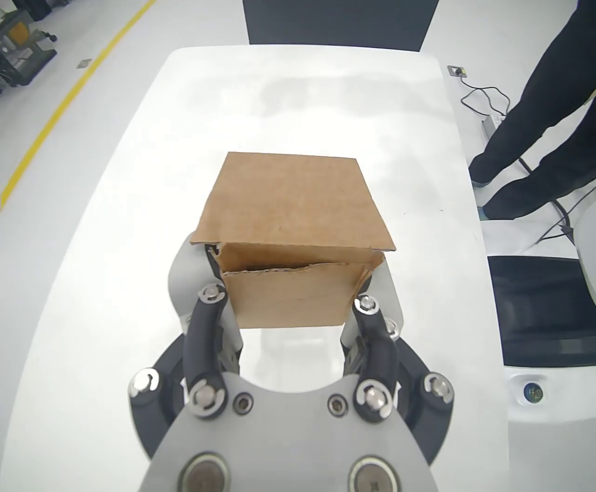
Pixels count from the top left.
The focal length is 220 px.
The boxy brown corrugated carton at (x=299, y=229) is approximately 3.2 inches in width.
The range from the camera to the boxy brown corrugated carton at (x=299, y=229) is 3.7 inches.
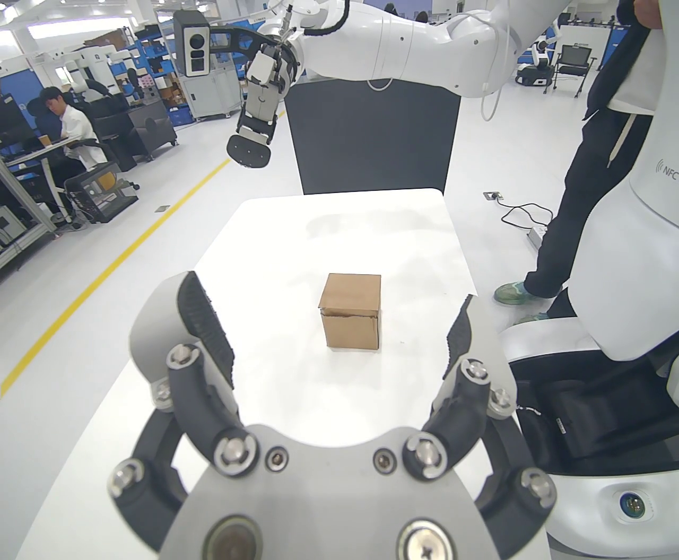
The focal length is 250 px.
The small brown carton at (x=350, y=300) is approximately 3.1 inches in width.
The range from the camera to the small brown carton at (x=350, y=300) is 13.6 inches.
